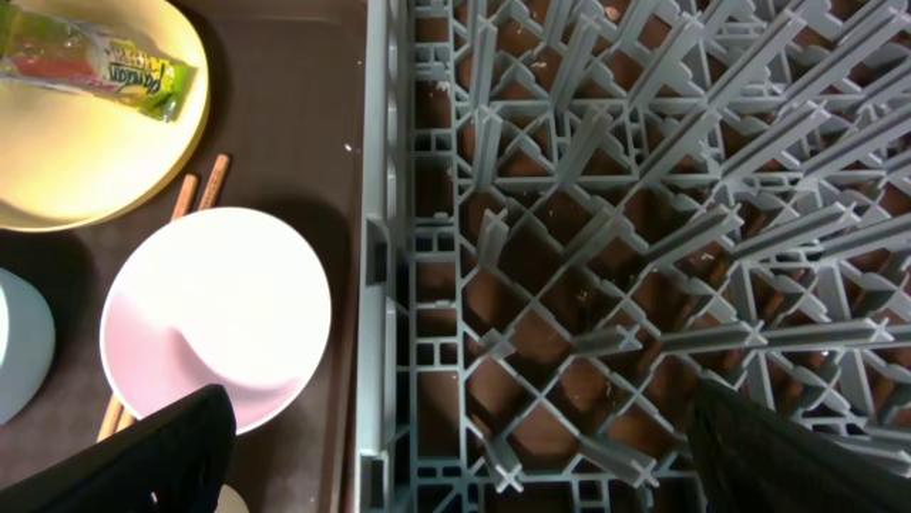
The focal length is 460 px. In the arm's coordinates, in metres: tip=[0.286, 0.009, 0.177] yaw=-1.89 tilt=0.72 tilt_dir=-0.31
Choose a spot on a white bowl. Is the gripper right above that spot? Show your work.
White bowl: at (26, 321)
Where the gripper would land: (452, 405)
Error right in the picture ≈ -0.241 m
Error up in the picture ≈ 0.042 m
Picture right, in the arm's axes = (cos(yaw), sin(yaw)) = (cos(-1.89), sin(-1.89)) = (-0.314, -0.949)
Picture up, in the arm's axes = (-sin(yaw), cos(yaw)) = (0.949, -0.314)
Move = error right * picture right + error up * picture up = -0.241 * (-0.314, -0.949) + 0.042 * (0.949, -0.314) = (0.116, 0.216) m
Target = tip + move = (0.286, 0.009) + (0.116, 0.216) = (0.402, 0.225) m
Length of the move = sqrt(0.116^2 + 0.216^2) = 0.245 m
Lined up (within 0.02 m)? 0.245 >= 0.02, so no
